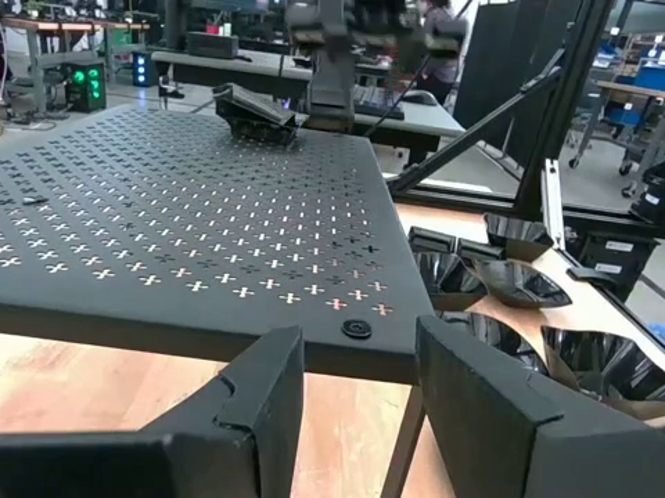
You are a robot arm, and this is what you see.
Q1. Tell me the distance between the camera and the point at (295, 68). Answer in cm.
A1. 114.7 centimetres

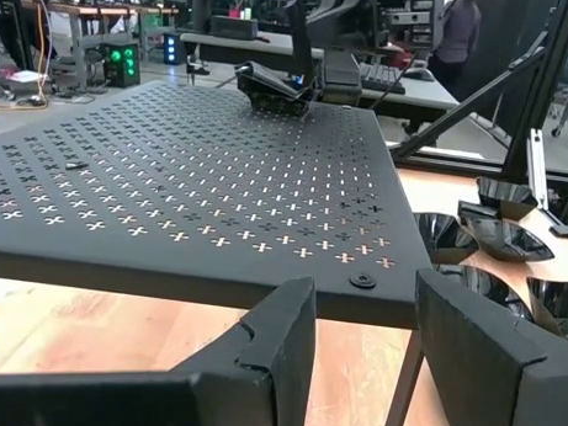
Q2. Tell me the distance between the camera and the point at (507, 273). Answer in cm.
A2. 44.8 centimetres

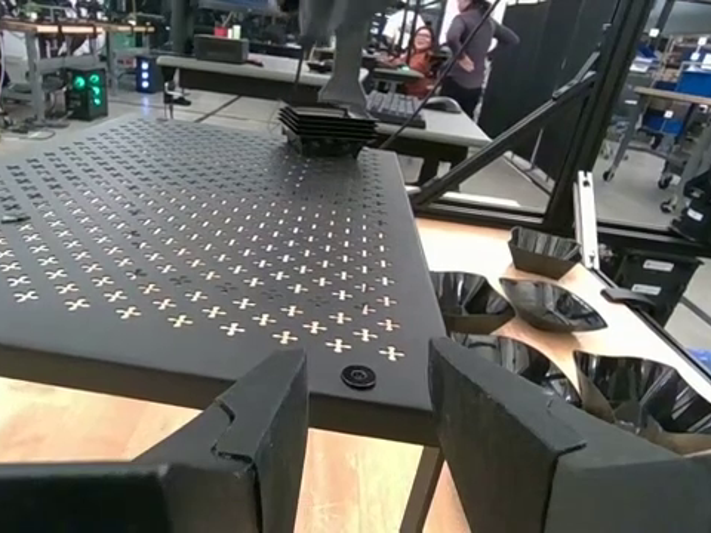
Q3. Tell me the distance between the camera and the point at (61, 55). Answer in cm.
A3. 439.2 centimetres

